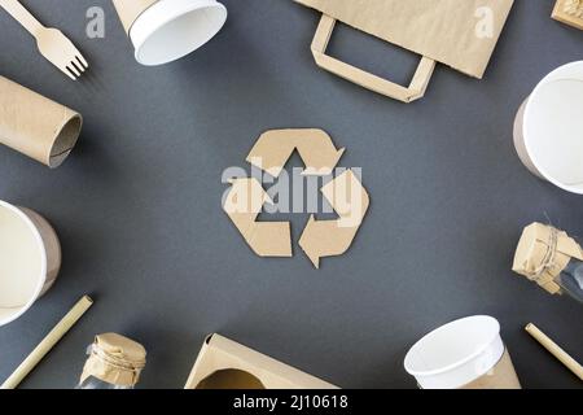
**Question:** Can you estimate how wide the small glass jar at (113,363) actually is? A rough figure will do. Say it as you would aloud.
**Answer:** Five centimetres.

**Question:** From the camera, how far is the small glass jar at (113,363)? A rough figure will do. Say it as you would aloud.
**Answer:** Seventy-five centimetres.

